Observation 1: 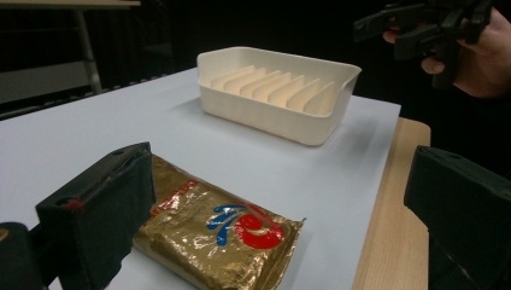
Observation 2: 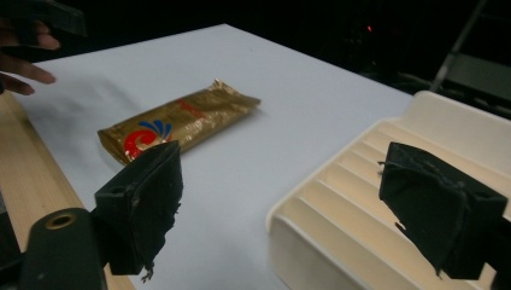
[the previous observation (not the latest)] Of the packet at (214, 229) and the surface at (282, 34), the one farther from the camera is the surface at (282, 34).
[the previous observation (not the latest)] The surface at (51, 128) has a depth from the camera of 0.36 metres.
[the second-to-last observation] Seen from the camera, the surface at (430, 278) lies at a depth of 0.24 metres.
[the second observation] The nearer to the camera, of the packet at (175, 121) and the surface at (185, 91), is the packet at (175, 121).
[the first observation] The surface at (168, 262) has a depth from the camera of 0.18 metres.
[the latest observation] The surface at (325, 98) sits 0.44 metres from the camera.
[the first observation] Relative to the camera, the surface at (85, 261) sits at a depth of 0.06 metres.
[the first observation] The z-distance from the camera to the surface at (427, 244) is 0.25 metres.
